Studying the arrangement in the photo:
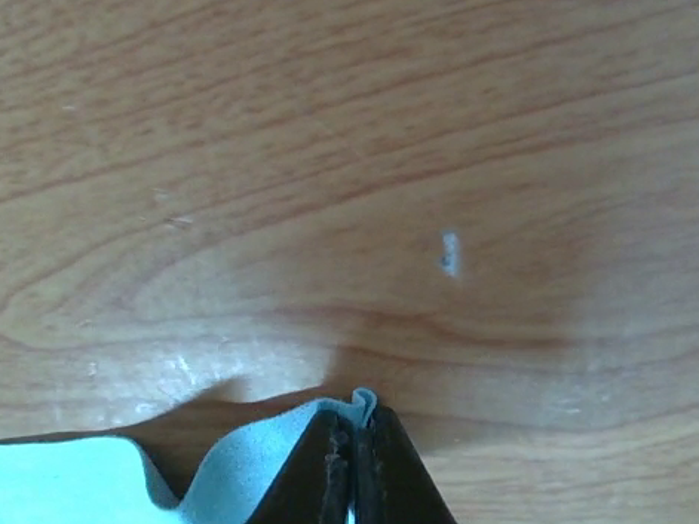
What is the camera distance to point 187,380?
9.7cm

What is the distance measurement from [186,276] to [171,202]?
0.012 m

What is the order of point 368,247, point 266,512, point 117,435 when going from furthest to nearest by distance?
point 117,435, point 368,247, point 266,512

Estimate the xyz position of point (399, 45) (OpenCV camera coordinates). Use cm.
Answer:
(0.6, -2.7, 7.2)

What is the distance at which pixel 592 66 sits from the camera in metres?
0.070

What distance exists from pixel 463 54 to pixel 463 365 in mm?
46

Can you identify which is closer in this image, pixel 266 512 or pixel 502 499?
pixel 266 512

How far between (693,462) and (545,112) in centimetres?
6.2

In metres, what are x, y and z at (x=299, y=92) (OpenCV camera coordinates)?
(-0.007, -0.022, 0.076)

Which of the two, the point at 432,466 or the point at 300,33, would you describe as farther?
the point at 432,466

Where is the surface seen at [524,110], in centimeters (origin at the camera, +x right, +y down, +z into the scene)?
(2.2, -1.9, 7.3)

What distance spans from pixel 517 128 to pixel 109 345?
2.84 inches

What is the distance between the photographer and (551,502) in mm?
99

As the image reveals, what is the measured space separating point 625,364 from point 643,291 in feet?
0.040

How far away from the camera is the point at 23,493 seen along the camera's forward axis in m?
0.112

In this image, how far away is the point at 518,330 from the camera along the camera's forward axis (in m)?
0.086

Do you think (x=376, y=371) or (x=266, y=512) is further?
(x=376, y=371)

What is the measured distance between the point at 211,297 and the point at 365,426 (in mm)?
31

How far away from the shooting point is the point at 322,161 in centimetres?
7.9

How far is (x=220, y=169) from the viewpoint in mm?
81

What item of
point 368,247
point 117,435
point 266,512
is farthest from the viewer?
point 117,435

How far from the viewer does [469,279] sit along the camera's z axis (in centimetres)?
8.4

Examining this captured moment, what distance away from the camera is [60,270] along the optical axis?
91mm
